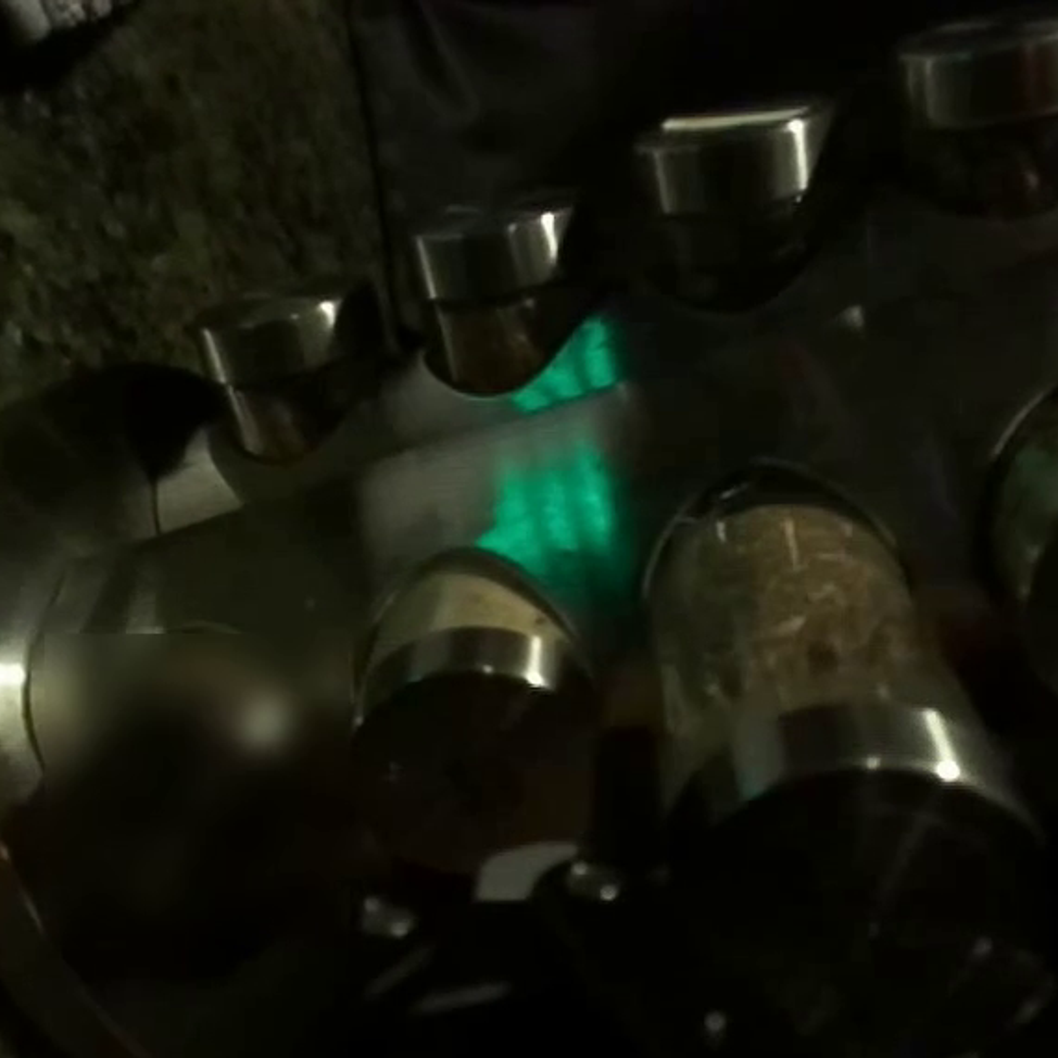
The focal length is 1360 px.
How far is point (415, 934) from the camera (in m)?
0.12
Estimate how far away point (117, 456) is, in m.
0.32
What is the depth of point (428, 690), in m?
0.21
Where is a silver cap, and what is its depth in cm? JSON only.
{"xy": [730, 160], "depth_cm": 28.1}
